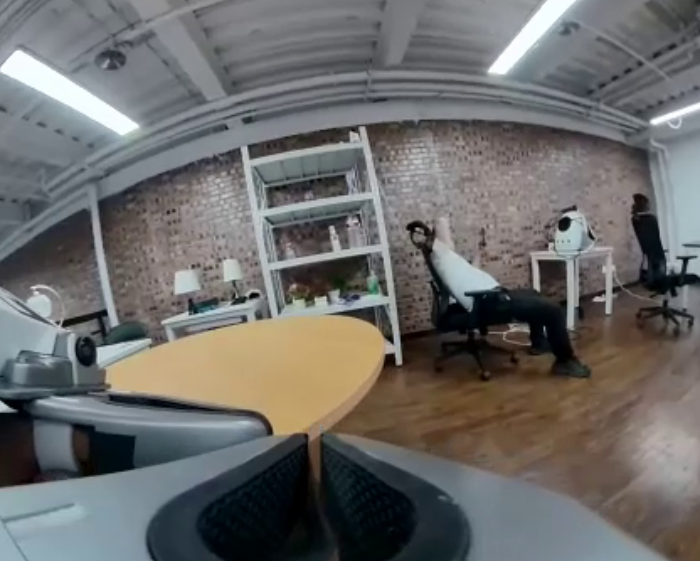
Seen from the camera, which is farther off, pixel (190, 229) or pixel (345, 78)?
Pixel (190, 229).
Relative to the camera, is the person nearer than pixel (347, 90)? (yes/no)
Yes.
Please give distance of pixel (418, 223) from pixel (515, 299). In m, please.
0.87 m.
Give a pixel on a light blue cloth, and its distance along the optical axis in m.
Light blue cloth not visible.
